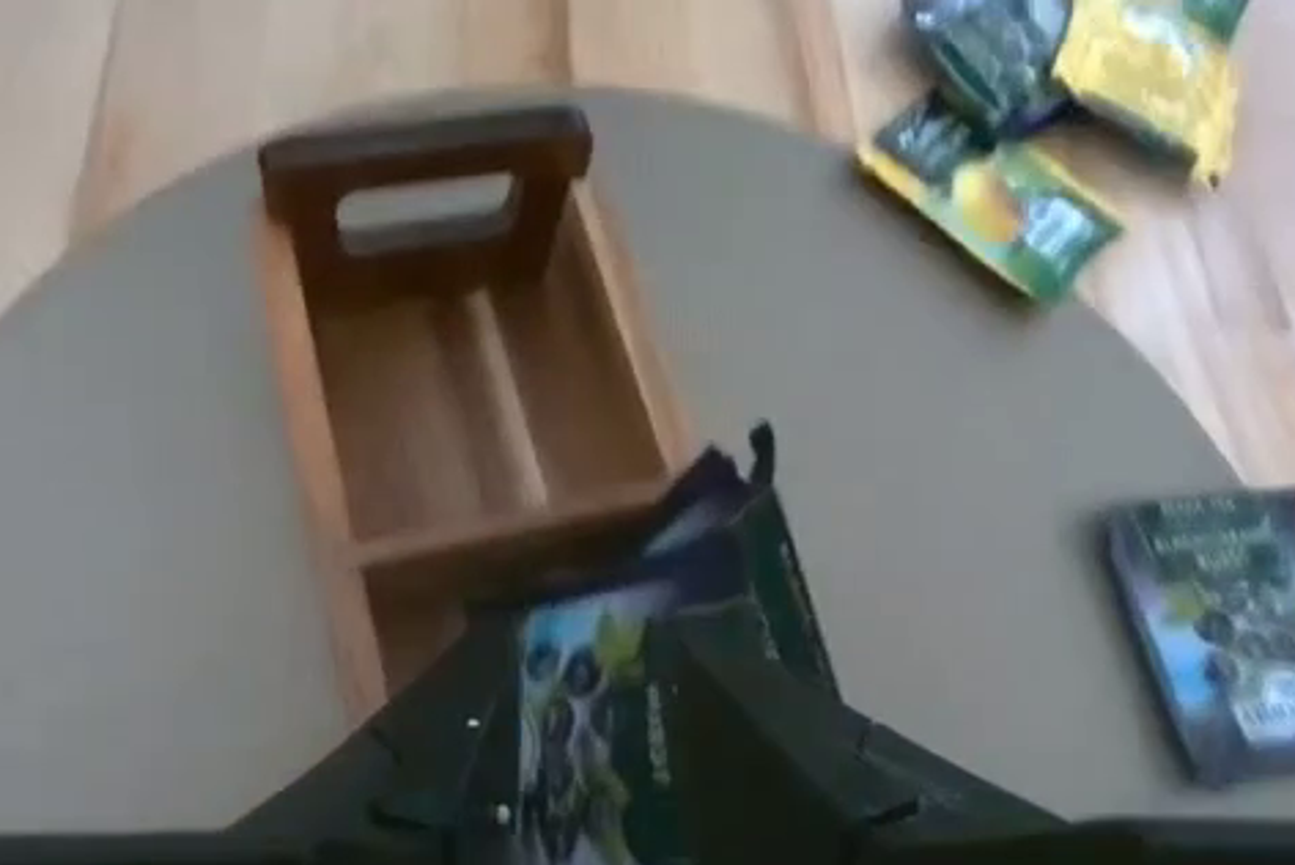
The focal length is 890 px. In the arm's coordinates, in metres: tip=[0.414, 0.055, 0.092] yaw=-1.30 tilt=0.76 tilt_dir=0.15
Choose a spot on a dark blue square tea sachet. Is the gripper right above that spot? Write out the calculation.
Dark blue square tea sachet: pixel (588, 720)
Spot straight below the gripper: (552, 709)
Error right in the image ≈ 0.006 m
Error up in the image ≈ -0.002 m
Image right, in the arm's axes = (cos(yaw), sin(yaw)) = (cos(-1.30), sin(-1.30)) = (0.267, -0.964)
Image up, in the arm's axes = (-sin(yaw), cos(yaw)) = (0.964, 0.267)
Move = error right × image right + error up × image up = 0.006 × (0.267, -0.964) + (-0.002) × (0.964, 0.267) = (0.000, -0.006) m
New position = tip + move = (0.414, 0.055) + (0.000, -0.006) = (0.414, 0.049) m
Distance to move = √(0.000² + (-0.006)²) = 0.006 m
Lined up (within 0.02 m)? 0.006 < 0.02, so yes
